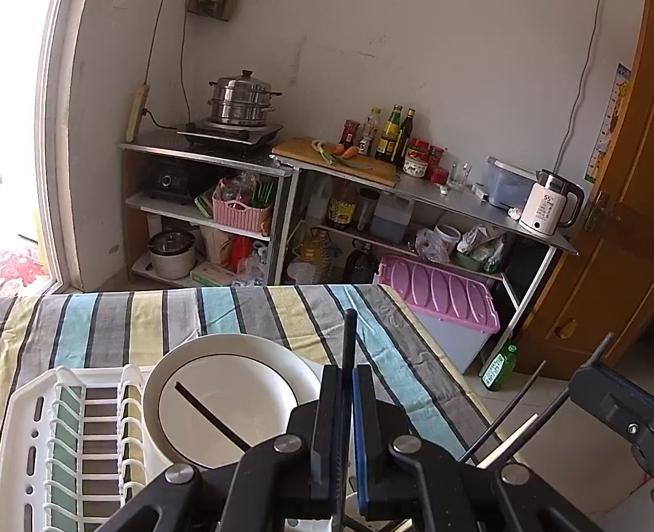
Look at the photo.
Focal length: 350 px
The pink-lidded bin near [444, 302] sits 133.3 cm from the camera.
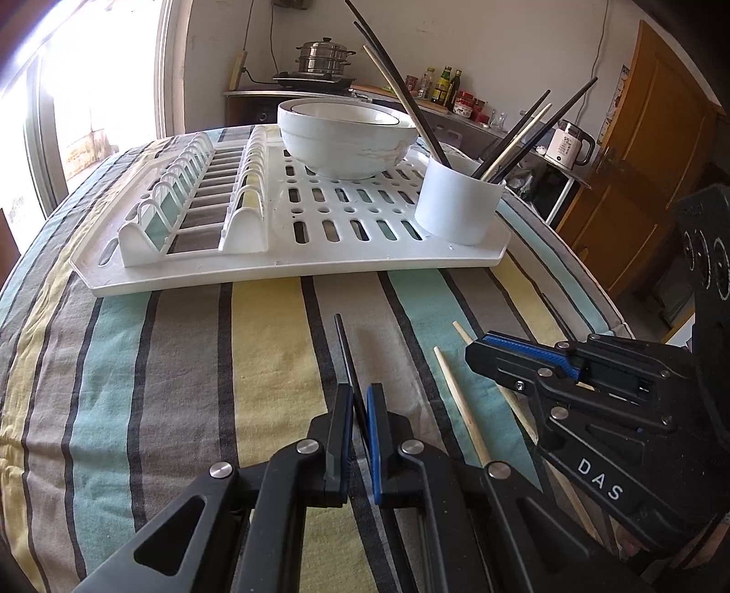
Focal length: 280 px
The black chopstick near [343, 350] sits 14.6 cm from the camera.
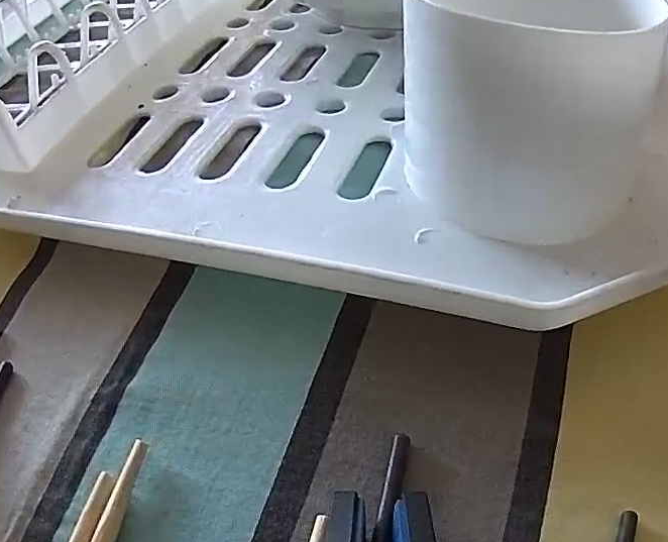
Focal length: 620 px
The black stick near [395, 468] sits 12.9 cm from the camera.
